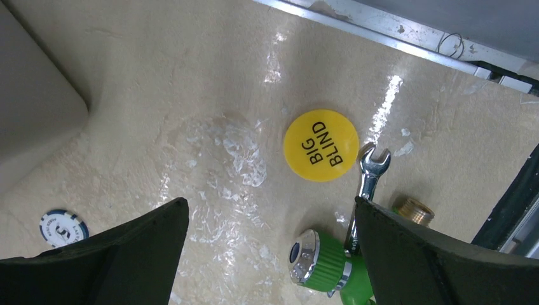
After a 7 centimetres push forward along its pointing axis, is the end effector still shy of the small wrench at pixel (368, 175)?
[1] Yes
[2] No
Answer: [2] No
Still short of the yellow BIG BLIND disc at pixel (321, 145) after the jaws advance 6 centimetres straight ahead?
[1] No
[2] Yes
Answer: [1] No
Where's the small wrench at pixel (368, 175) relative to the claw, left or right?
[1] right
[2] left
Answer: [1] right
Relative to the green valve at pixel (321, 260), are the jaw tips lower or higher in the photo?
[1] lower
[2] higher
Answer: [2] higher
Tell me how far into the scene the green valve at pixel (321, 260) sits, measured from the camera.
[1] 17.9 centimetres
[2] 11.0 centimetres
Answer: [1] 17.9 centimetres
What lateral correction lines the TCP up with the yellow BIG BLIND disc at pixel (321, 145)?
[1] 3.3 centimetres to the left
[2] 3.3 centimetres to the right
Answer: [2] 3.3 centimetres to the right
